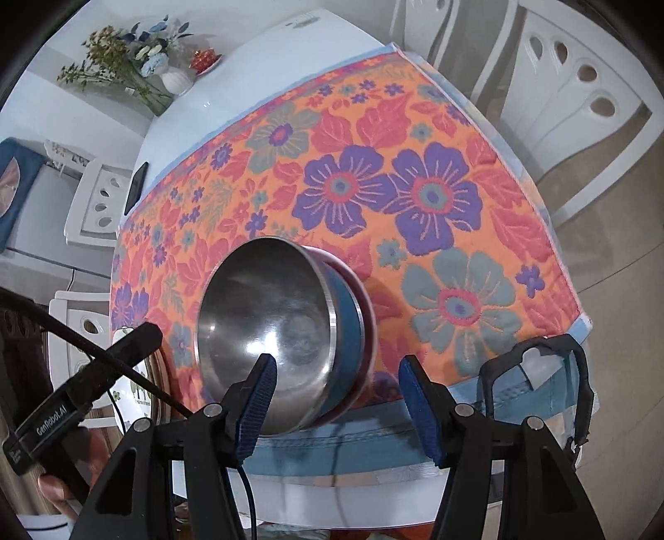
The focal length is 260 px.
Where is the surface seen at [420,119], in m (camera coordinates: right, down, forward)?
(0.098, -0.200, 0.230)

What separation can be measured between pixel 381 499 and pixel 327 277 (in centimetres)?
22.4

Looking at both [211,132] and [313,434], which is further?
[211,132]

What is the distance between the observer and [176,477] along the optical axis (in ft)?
0.962

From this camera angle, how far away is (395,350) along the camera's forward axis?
0.680 ft

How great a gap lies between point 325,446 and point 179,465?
11.54 inches

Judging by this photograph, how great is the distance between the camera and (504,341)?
0.173m

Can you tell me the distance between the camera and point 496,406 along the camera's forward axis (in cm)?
16.8

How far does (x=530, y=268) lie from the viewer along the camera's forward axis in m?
0.171

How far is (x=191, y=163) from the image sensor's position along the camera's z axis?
383mm

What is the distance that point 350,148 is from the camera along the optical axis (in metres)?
0.259

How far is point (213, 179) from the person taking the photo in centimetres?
34.1

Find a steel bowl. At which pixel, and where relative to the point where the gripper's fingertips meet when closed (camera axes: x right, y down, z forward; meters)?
[265,324], offset (-0.051, -0.015, 0.053)

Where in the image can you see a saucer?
[205, 60]

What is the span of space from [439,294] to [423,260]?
0.106 ft

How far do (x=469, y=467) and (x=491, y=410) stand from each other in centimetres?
14.1

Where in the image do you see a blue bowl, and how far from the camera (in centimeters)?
(346, 328), 13.4 centimeters

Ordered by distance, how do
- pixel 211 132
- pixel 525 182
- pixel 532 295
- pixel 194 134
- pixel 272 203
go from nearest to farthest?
pixel 532 295 → pixel 525 182 → pixel 272 203 → pixel 211 132 → pixel 194 134

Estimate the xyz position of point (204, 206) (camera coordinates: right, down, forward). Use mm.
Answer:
(-195, -133, 333)

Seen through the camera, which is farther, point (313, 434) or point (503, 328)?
point (313, 434)
